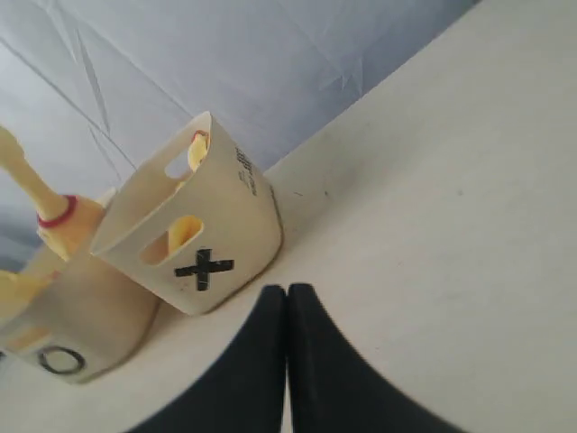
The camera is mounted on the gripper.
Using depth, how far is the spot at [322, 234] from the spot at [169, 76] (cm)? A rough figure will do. 46
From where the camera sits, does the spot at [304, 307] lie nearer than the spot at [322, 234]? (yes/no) Yes
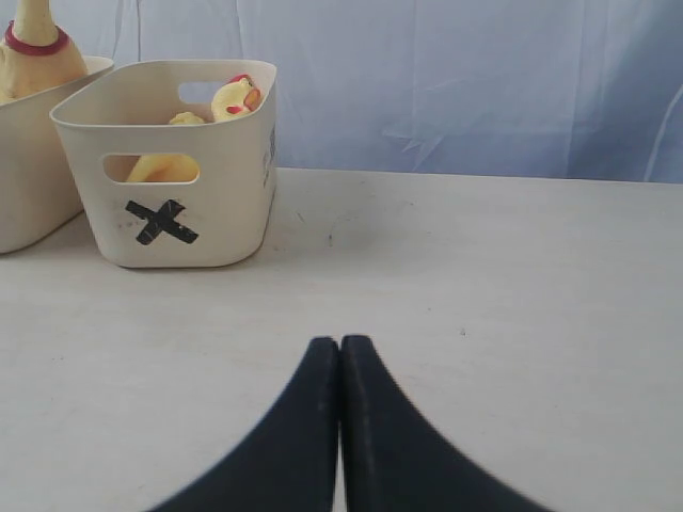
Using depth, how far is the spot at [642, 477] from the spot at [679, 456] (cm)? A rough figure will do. 3
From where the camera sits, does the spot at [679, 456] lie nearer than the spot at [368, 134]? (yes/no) Yes
